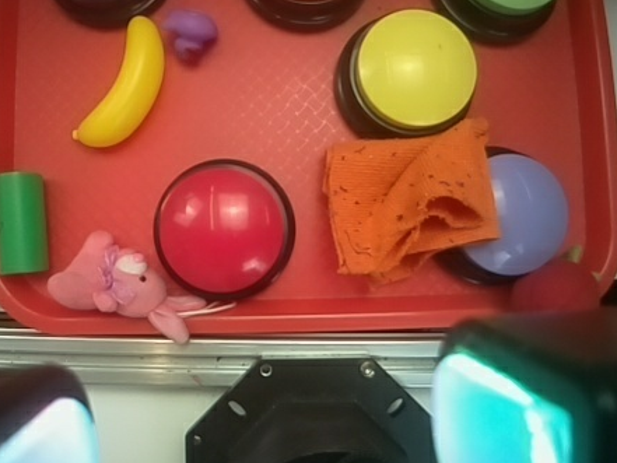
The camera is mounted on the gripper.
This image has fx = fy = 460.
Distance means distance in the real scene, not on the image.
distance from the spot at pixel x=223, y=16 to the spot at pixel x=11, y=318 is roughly 9.4 in
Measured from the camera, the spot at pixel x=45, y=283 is 10.9 in away.
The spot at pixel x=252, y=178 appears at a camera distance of 10.7 in.
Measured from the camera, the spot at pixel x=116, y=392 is 11.4 in away.
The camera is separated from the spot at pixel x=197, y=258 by 10.4 in.
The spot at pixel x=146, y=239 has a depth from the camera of 11.0 in.
